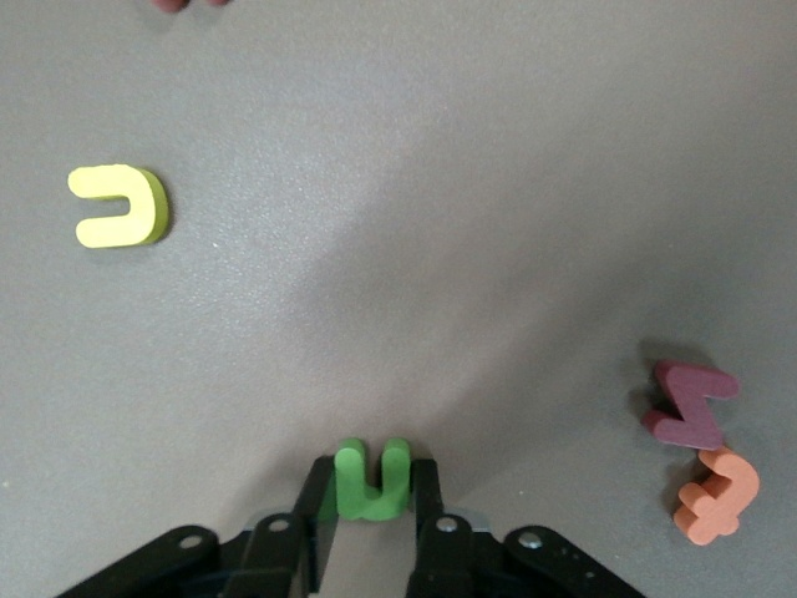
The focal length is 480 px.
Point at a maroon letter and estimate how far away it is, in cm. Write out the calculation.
Location: (689, 401)
Endpoints: (682, 447), (698, 365)
Size in the image = sqrt((698 - 682)^2 + (447 - 365)^2) = 84 px
True size ≈ 2.5 cm
Depth = focal length * true size / size in the image = 480 * 2.5 / 84 = 14.3 cm
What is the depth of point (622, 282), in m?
0.146
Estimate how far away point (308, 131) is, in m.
0.142
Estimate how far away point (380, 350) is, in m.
0.151
